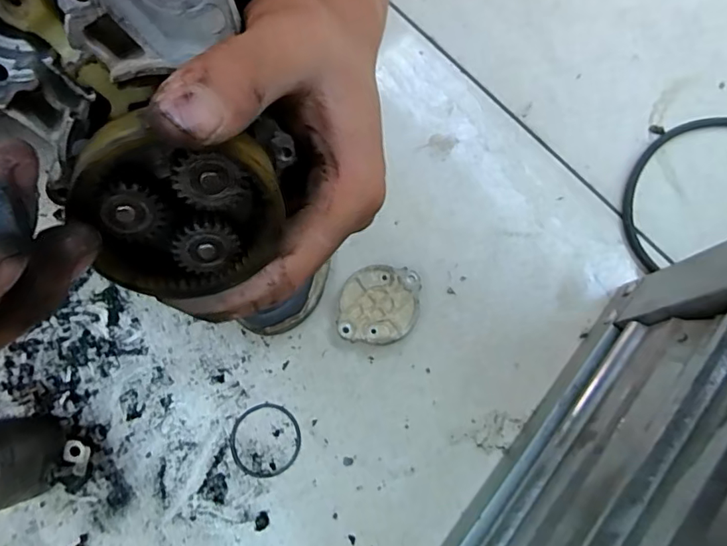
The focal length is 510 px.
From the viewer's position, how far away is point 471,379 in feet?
1.413

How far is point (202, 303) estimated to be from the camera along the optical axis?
0.165m

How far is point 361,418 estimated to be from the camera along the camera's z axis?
42.0cm

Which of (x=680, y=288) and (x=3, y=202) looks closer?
(x=3, y=202)

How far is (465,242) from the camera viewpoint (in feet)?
1.519

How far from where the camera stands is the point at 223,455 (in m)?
0.412

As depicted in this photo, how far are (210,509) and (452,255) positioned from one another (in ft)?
0.958

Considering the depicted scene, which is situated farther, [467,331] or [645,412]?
[467,331]

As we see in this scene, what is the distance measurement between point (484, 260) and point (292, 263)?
0.320 m

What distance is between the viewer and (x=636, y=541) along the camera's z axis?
0.220 metres

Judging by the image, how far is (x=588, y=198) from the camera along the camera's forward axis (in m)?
0.477

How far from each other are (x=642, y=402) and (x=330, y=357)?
0.768ft

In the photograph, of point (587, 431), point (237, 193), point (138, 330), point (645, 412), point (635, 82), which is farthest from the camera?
point (635, 82)

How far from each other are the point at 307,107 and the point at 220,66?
40mm

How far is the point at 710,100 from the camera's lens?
504 millimetres

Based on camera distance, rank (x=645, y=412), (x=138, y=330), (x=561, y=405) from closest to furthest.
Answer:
1. (x=645, y=412)
2. (x=561, y=405)
3. (x=138, y=330)

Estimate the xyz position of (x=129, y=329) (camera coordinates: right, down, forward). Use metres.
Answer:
(-0.202, 0.049, 0.437)

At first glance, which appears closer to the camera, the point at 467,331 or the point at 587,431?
the point at 587,431

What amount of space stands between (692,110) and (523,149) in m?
0.174

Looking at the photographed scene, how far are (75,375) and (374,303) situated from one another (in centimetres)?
25.9

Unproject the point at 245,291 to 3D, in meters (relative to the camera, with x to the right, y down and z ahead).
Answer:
(-0.039, 0.006, 0.166)

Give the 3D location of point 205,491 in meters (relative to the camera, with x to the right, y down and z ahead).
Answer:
(-0.126, 0.174, 0.404)

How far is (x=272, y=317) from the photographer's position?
40.7 centimetres
